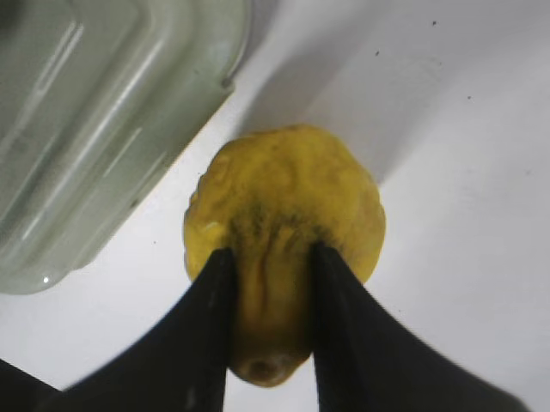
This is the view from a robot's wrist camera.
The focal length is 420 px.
Q: Could you estimate how far the point at (x=285, y=253) is from the camera?
A: About 117 millimetres.
Q: How far away from the viewer does the point at (x=446, y=33) sit?
A: 159 millimetres, roughly.
Q: What depth would a depth sensor at the camera report for the point at (x=363, y=357)?
A: About 69 millimetres from the camera.
Q: From the camera's point of view, is the point at (x=1, y=118) more than 90 millimetres away?
A: yes
Q: Estimate how far from the lens the point at (x=85, y=121) is.
A: About 118 millimetres.
